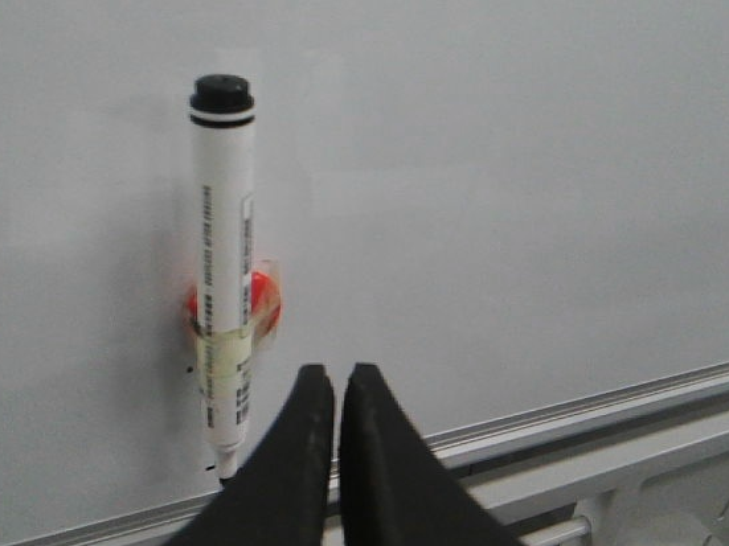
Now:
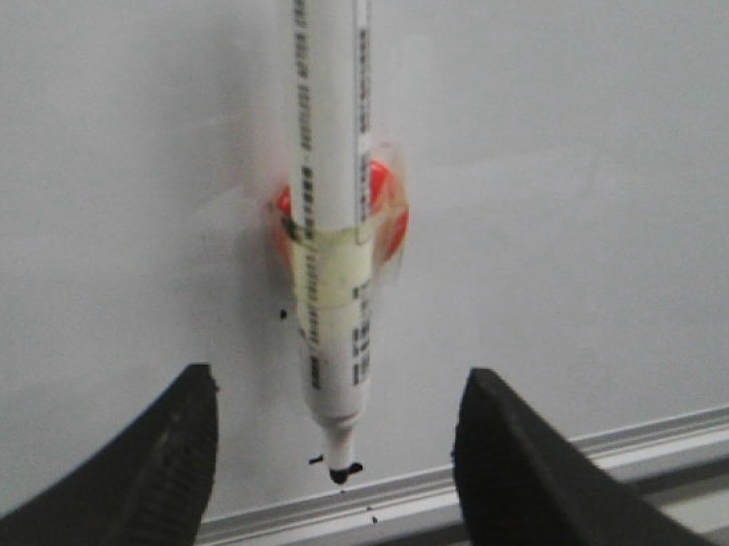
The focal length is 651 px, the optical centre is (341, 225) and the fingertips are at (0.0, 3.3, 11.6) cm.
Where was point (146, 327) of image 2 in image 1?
[89, 390]
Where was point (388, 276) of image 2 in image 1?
[265, 346]
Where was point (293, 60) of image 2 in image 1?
[201, 235]
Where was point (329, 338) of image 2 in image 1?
[220, 395]
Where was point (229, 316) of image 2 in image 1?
[149, 376]
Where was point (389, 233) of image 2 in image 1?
[266, 321]
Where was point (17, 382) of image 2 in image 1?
out of view
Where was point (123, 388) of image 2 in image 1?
[71, 431]
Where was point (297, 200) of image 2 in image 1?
[201, 311]
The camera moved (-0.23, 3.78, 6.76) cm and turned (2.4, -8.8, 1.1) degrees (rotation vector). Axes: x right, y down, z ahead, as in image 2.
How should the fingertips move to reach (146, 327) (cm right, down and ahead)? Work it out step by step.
In image 1: (89, 390)
Lens distortion: small
Corrected for the turn = (89, 390) rotated by (-2.4, 8.8, -1.1) degrees = (199, 415)
Parallax in y = 415 - 327 = 88 px
Pixels from centre = 415 - 225 = 190 px
Depth = (focal length * move down - pixels from centre * move ahead) / parallax = (651 * 3.78 - 190 * 6.76) / 88 = (2460.78 - 1284.4) / 88 = 1176.38 / 88 = 13.4 cm
Right of the camera = (x - centre x) * depth / focal length = (146 - 341) * 13.4 / 651 = -4.0 cm
Down from the camera = (y - centre y) * depth / focal length = (327 - 225) * 13.4 / 651 = 2.1 cm
Offset = (right, down, depth) - fingertips = (-4.0, 2.1, 13.4) - (0.0, 3.3, 11.6) = (-4.0, -1.2, 1.8) cm
Between the fingers? no
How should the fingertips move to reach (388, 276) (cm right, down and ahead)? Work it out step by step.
In image 1: (265, 346)
Lens distortion: small
Corrected for the turn = (265, 346) rotated by (-2.4, 8.8, -1.1) degrees = (368, 374)
Parallax in y = 374 - 276 = 98 px
Pixels from centre = 374 - 225 = 149 px
Depth = (focal length * move down - pixels from centre * move ahead) / parallax = (651 * 3.78 - 149 * 6.76) / 98 = (2460.78 - 1007.24) / 98 = 1453.54 / 98 = 14.8 cm
Right of the camera = (x - centre x) * depth / focal length = (388 - 341) * 14.8 / 651 = 1.1 cm
Down from the camera = (y - centre y) * depth / focal length = (276 - 225) * 14.8 / 651 = 1.2 cm
Offset = (right, down, depth) - fingertips = (1.1, 1.2, 14.8) - (0.0, 3.3, 11.6) = (1.1, -2.1, 3.2) cm
Between the fingers? no
